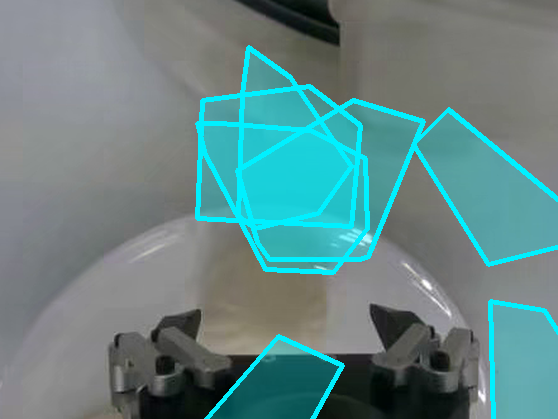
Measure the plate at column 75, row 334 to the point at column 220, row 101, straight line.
16.7cm
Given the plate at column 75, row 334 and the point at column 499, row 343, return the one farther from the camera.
The point at column 499, row 343
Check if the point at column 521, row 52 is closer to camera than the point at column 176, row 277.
No
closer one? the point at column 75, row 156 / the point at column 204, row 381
The point at column 204, row 381
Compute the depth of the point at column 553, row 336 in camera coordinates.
31.4cm
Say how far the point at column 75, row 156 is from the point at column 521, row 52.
32.4cm
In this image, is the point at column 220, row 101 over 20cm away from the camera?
Yes
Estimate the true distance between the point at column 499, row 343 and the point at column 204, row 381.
24.9cm
